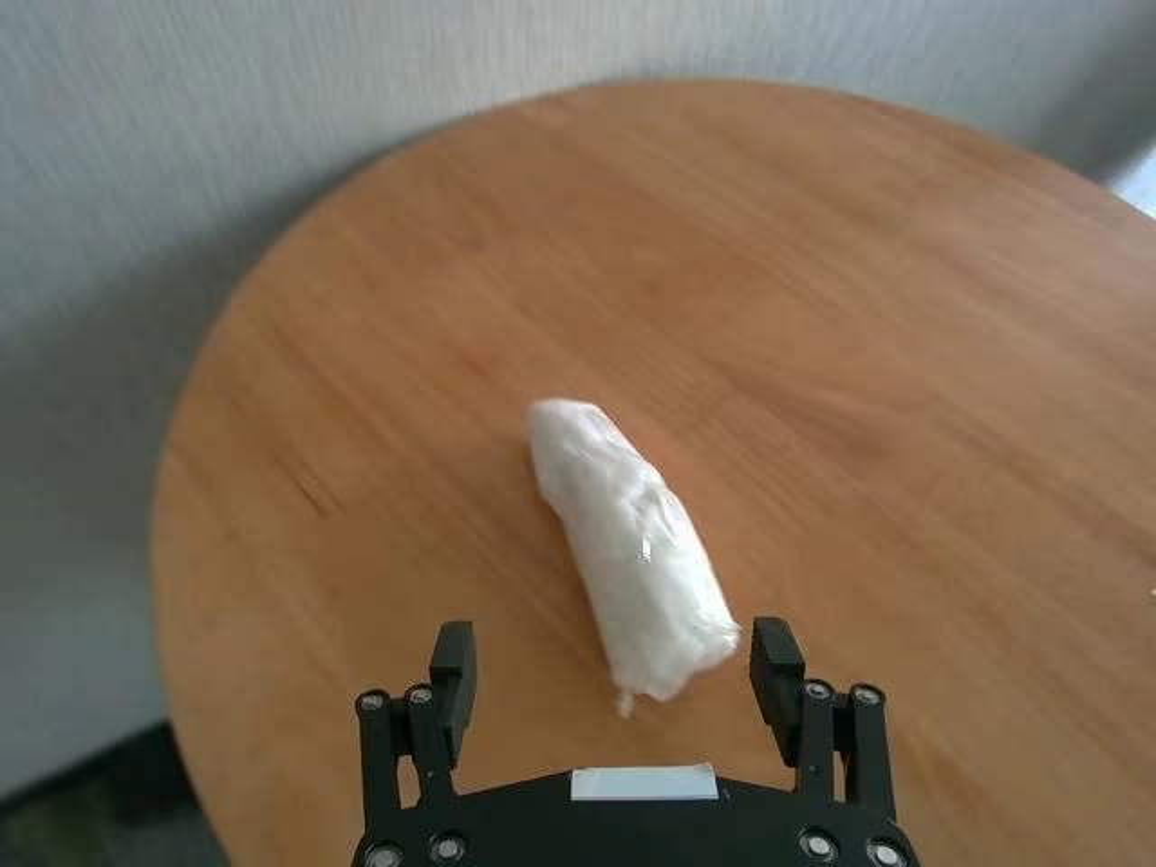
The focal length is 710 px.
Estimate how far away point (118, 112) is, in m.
0.38
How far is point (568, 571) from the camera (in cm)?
30.0
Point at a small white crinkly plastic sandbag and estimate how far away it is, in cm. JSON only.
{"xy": [627, 544], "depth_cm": 25.7}
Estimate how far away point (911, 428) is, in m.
0.35
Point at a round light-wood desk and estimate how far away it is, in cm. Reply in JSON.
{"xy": [904, 360], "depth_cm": 37.1}
